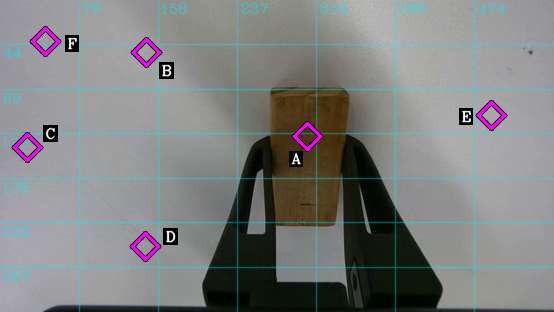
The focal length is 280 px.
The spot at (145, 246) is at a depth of 15 cm.
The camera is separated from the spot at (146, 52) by 11 cm.
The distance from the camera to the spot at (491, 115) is 12 cm.
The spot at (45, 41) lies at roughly 11 cm from the camera.
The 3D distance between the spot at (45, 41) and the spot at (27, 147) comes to 5 cm.
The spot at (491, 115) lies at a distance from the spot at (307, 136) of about 8 cm.
